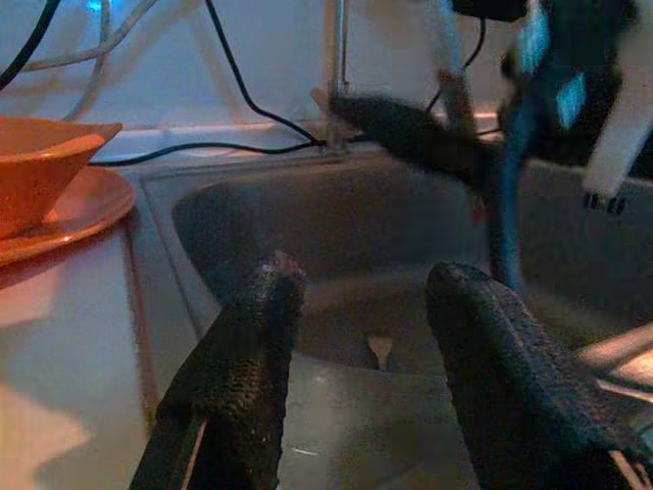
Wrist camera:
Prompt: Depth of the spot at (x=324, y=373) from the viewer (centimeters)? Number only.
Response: 15.5

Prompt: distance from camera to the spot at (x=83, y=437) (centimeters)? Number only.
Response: 13.1

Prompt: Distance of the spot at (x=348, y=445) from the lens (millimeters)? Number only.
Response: 125

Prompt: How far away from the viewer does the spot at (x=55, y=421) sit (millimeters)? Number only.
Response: 136

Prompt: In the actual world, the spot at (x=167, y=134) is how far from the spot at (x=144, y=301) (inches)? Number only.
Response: 13.8

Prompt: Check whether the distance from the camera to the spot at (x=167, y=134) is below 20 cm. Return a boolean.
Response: False

